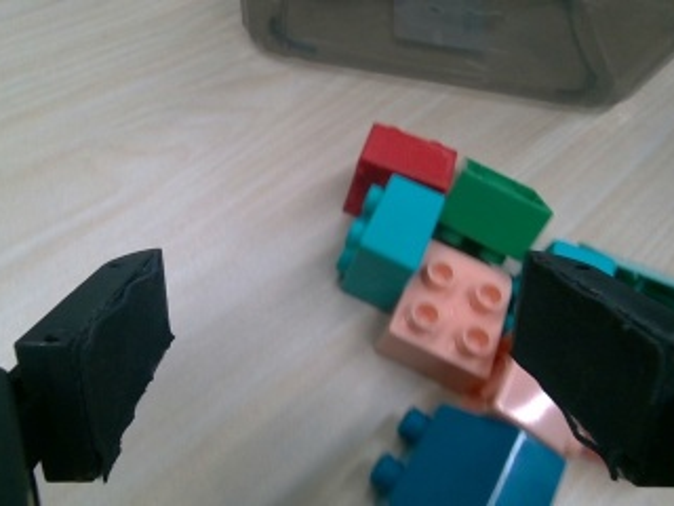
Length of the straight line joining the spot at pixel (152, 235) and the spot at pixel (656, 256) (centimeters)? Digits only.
20.0
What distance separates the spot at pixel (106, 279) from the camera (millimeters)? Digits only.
78
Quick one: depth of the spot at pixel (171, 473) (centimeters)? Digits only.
12.4
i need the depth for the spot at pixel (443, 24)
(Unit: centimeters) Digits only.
19.6
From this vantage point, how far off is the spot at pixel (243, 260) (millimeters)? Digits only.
162
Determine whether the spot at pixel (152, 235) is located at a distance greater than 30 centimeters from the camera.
no
